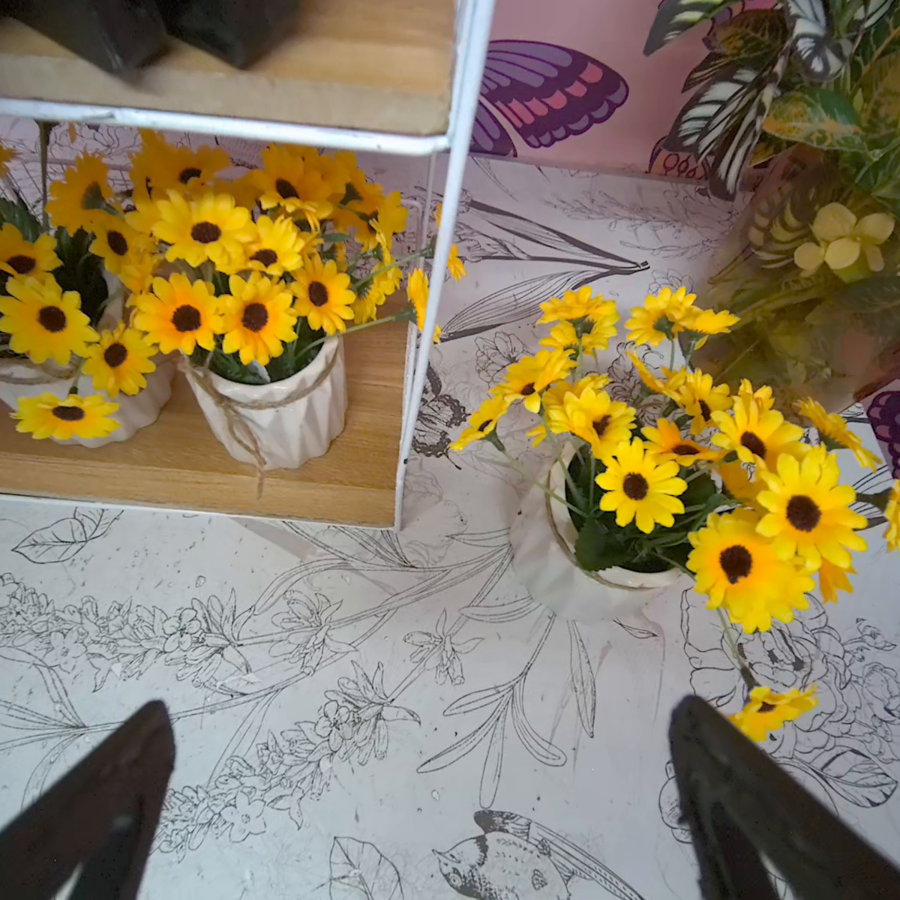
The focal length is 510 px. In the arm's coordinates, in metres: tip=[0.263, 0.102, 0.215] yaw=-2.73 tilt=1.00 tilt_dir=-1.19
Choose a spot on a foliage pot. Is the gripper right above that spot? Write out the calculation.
Foliage pot: pixel (832, 332)
Going straight down, the gripper lands at: (403, 753)
Gap right in the picture ≈ 0.266 m
Gap up in the picture ≈ 0.220 m
Picture right, in the arm's axes = (cos(yaw), sin(yaw)) = (cos(-2.73), sin(-2.73)) = (-0.916, -0.400)
Picture up, in the arm's axes = (-sin(yaw), cos(yaw)) = (0.400, -0.916)
Move = gap right × picture right + gap up × picture up = 0.266 × (-0.916, -0.400) + 0.220 × (0.400, -0.916) = (-0.156, -0.308) m
Goal = tip + move = (0.263, 0.102) + (-0.156, -0.308) = (0.107, -0.206) m
Length of the move = √((-0.156)² + (-0.308)²) = 0.345 m
Lined up (within 0.02 m)? 0.345 ≥ 0.02, so no
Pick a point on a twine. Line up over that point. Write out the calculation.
Twine: pixel (232, 407)
Going straight down, the gripper lands at: (403, 753)
Gap right in the picture ≈ -0.099 m
Gap up in the picture ≈ 0.149 m
Picture right, in the arm's axes = (cos(yaw), sin(yaw)) = (cos(-2.73), sin(-2.73)) = (-0.916, -0.400)
Picture up, in the arm's axes = (-sin(yaw), cos(yaw)) = (0.400, -0.916)
Move = gap right × picture right + gap up × picture up = -0.099 × (-0.916, -0.400) + 0.149 × (0.400, -0.916) = (0.150, -0.097) m
Goal = tip + move = (0.263, 0.102) + (0.150, -0.097) = (0.413, 0.005) m
Length of the move = √(0.150² + (-0.097)²) = 0.179 m
Lined up already (within 0.02 m)? 0.179 ≥ 0.02, so no
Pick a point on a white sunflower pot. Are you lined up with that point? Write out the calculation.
White sunflower pot: pixel (286, 417)
Going straight down, the gripper lands at: (403, 753)
Gap right in the picture ≈ -0.072 m
Gap up in the picture ≈ 0.150 m
Picture right, in the arm's axes = (cos(yaw), sin(yaw)) = (cos(-2.73), sin(-2.73)) = (-0.916, -0.400)
Picture up, in the arm's axes = (-sin(yaw), cos(yaw)) = (0.400, -0.916)
Move = gap right × picture right + gap up × picture up = -0.072 × (-0.916, -0.400) + 0.150 × (0.400, -0.916) = (0.126, -0.109) m
Goal = tip + move = (0.263, 0.102) + (0.126, -0.109) = (0.389, -0.007) m
Length of the move = √(0.126² + (-0.109)²) = 0.167 m
Lined up (within 0.02 m)? 0.167 ≥ 0.02, so no
